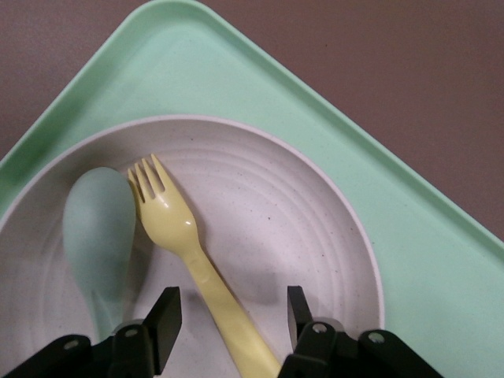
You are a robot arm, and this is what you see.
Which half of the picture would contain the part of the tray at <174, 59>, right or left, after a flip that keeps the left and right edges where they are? left
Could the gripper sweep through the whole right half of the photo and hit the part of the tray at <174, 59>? no
